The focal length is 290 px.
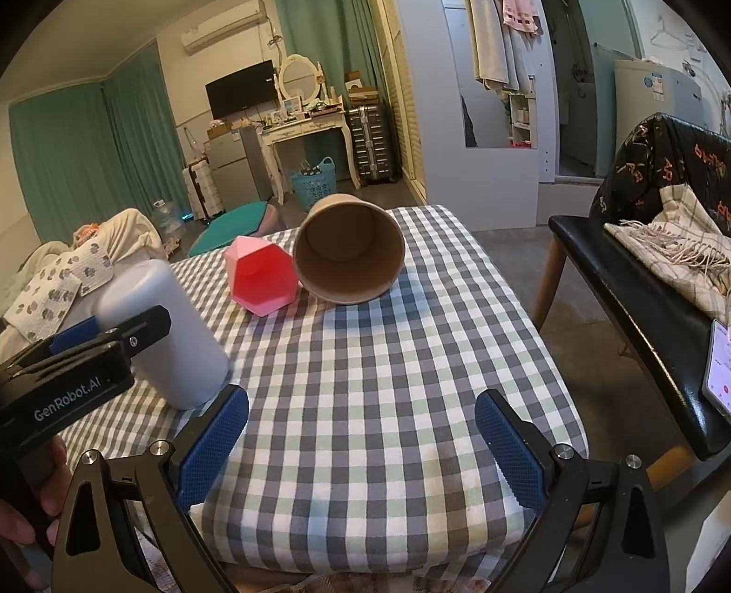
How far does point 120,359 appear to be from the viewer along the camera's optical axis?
0.253ft

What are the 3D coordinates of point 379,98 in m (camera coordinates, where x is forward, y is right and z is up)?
(1.939, 0.118, 1.615)

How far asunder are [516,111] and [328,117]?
1505 mm

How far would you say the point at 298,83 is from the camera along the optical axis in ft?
6.65

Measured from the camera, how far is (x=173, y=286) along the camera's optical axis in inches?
6.22

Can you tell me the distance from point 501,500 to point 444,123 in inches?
51.73

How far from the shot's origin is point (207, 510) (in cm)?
10.9

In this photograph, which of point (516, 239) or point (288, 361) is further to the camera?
point (516, 239)

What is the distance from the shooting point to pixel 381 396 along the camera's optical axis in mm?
165

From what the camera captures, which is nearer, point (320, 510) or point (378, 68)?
point (320, 510)

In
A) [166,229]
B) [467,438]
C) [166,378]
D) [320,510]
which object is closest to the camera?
[320,510]

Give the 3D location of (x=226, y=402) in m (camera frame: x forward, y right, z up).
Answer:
(0.089, -0.050, -0.037)

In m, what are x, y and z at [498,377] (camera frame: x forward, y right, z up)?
(0.158, 0.082, -0.049)

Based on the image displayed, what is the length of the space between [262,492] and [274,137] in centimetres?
251.5

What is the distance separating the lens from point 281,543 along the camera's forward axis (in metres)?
0.10

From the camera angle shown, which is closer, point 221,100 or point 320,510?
point 320,510

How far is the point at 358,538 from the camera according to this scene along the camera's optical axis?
9.7 centimetres

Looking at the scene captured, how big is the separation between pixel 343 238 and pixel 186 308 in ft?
0.53

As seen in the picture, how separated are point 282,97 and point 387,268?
8.876ft

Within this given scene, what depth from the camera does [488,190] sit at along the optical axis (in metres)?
1.23

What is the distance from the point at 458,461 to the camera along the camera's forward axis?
12.2 centimetres

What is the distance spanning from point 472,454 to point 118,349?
0.559 ft

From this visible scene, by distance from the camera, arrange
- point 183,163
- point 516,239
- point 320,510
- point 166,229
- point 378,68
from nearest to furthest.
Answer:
point 320,510
point 516,239
point 378,68
point 166,229
point 183,163
